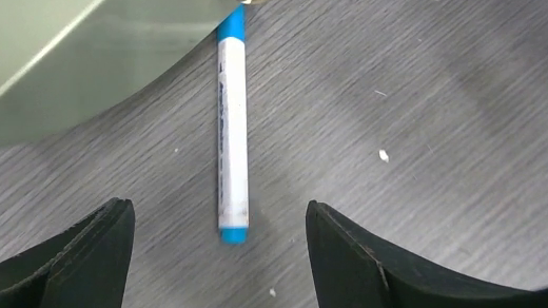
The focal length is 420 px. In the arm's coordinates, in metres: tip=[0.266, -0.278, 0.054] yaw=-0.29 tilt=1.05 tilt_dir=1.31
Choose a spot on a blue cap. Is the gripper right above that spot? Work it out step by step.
Blue cap: pixel (233, 235)
Where the gripper would land: (223, 216)
Error right in the picture ≈ 0.004 m
Error up in the picture ≈ -0.008 m
Picture right, in the arm's axes = (cos(yaw), sin(yaw)) = (cos(-0.29), sin(-0.29)) = (0.958, -0.286)
Picture up, in the arm's axes = (-sin(yaw), cos(yaw)) = (0.286, 0.958)
Move = error right · picture right + error up · picture up = 0.004 · (0.958, -0.286) + (-0.008) · (0.286, 0.958) = (0.002, -0.009) m
Target = tip + move = (0.266, -0.278) + (0.002, -0.009) = (0.268, -0.287) m
Length of the move = √(0.002² + (-0.009)²) = 0.009 m
Lined up (within 0.02 m)? 0.009 < 0.02, so yes
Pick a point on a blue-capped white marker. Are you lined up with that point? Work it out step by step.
Blue-capped white marker: pixel (233, 148)
Where the gripper would land: (223, 216)
Error right in the picture ≈ 0.004 m
Error up in the picture ≈ 0.031 m
Picture right, in the arm's axes = (cos(yaw), sin(yaw)) = (cos(-0.29), sin(-0.29)) = (0.958, -0.286)
Picture up, in the arm's axes = (-sin(yaw), cos(yaw)) = (0.286, 0.958)
Move = error right · picture right + error up · picture up = 0.004 · (0.958, -0.286) + 0.031 · (0.286, 0.958) = (0.013, 0.029) m
Target = tip + move = (0.266, -0.278) + (0.013, 0.029) = (0.279, -0.249) m
Length of the move = √(0.013² + 0.029²) = 0.032 m
Lined up (within 0.02 m)? 0.032 ≥ 0.02, so no
